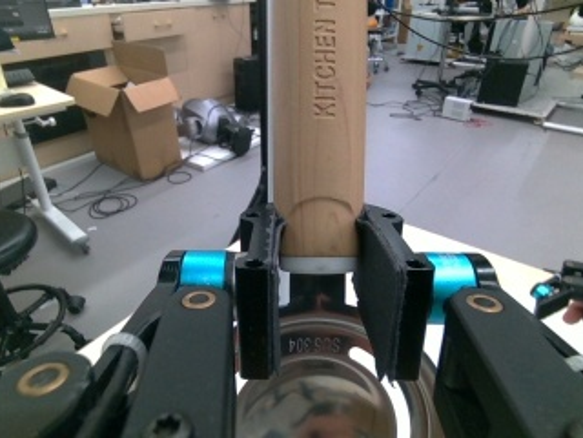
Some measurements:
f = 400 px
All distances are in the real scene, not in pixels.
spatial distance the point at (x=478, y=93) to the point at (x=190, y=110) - 242 cm
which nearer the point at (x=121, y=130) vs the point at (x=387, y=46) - the point at (x=121, y=130)
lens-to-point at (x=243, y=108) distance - 322 cm
